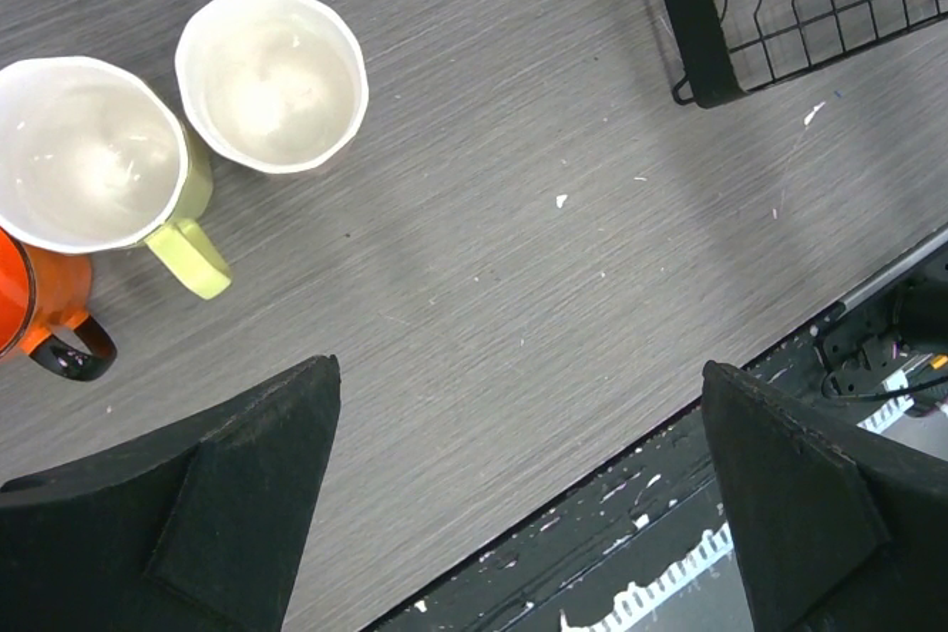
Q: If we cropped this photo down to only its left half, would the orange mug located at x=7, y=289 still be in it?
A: yes
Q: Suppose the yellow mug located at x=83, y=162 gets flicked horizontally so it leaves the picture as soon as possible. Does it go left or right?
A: left
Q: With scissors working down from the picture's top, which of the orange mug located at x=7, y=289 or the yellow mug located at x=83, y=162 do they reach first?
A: the yellow mug
